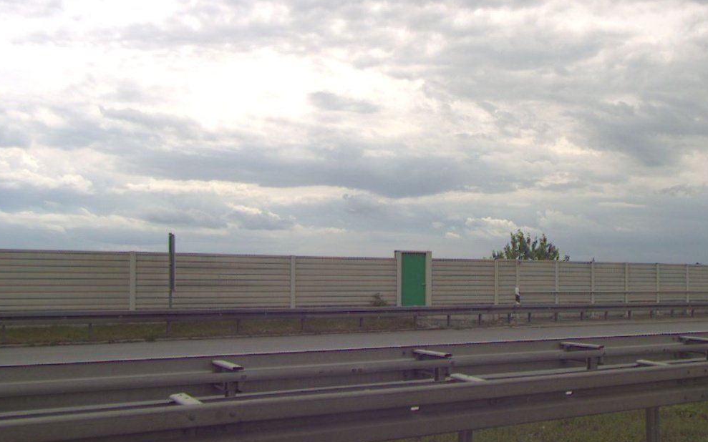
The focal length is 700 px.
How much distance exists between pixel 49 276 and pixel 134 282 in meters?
2.24

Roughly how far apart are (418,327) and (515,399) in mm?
15661

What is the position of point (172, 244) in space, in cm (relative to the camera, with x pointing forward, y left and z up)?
(1903, 495, -62)

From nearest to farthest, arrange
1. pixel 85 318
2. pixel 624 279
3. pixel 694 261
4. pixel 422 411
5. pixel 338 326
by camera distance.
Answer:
pixel 422 411, pixel 85 318, pixel 338 326, pixel 624 279, pixel 694 261

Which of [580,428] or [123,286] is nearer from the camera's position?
[580,428]

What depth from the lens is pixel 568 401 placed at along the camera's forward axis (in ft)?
16.0

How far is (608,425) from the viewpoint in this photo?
631 centimetres

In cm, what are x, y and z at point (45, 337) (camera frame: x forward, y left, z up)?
(1656, 741, -271)

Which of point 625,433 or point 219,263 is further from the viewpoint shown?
point 219,263

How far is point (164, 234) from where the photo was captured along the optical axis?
19477mm

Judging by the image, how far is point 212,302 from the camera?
18804 mm

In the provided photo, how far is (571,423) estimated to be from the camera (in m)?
6.44

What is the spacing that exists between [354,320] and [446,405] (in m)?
17.1

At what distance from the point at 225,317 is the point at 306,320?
245 centimetres

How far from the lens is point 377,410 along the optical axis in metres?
4.13

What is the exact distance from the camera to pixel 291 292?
22.1 m

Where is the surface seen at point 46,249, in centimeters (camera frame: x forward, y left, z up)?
(1834, 814, -72)

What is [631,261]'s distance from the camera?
29.7 meters

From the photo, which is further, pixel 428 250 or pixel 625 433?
pixel 428 250

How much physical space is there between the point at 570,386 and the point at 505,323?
17606 mm

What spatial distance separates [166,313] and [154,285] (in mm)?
1950

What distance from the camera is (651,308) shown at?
30.1m

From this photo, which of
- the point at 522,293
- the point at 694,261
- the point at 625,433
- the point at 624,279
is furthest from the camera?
the point at 694,261
